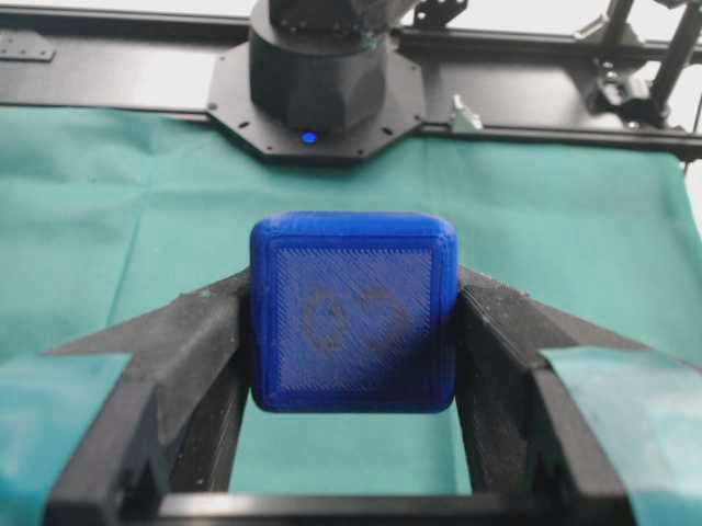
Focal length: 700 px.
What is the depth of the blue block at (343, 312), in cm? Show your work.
Actual size ≈ 4.1 cm
Edge pixels: (252, 312), (451, 312)
Apparent size = 451 − 252 = 199 px
Depth = focal length × actual size ÷ apparent size = 700 × 4.1 ÷ 199 = 14.4 cm
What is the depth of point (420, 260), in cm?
14.0
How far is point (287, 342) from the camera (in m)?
0.14
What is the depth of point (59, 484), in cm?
8.6
